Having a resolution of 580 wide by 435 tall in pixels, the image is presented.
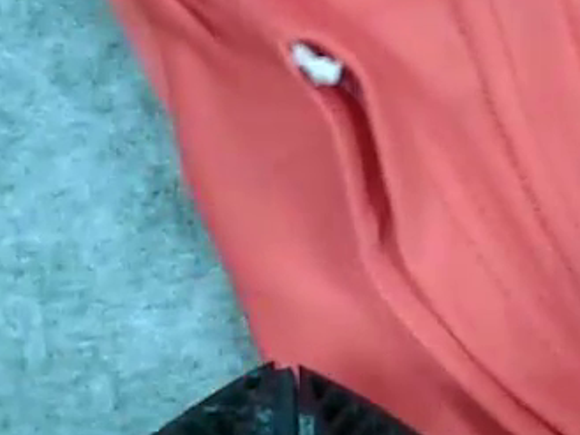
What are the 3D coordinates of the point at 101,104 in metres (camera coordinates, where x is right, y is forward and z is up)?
(-0.034, 0.151, 0.020)

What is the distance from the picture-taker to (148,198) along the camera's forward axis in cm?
15.8

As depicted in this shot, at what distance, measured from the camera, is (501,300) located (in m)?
0.15

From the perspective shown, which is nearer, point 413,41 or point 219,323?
point 413,41

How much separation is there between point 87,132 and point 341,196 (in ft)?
0.17

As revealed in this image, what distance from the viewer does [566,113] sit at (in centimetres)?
14.2

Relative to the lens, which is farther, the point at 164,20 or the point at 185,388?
the point at 185,388

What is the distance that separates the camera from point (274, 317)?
0.15m

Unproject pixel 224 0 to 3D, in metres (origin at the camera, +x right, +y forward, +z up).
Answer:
(-0.010, 0.124, 0.032)

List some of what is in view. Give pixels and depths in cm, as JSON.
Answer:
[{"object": "red shirt", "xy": [535, 134], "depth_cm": 14.1}]

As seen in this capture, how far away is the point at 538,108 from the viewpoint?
14.0 centimetres

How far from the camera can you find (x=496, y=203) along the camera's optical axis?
0.14m

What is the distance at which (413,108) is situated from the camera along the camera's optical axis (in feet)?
0.45

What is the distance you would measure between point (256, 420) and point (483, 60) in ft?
0.23

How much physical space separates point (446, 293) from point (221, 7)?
6.3 centimetres

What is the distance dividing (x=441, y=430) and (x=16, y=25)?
10.8 cm

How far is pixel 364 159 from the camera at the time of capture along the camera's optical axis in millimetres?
135
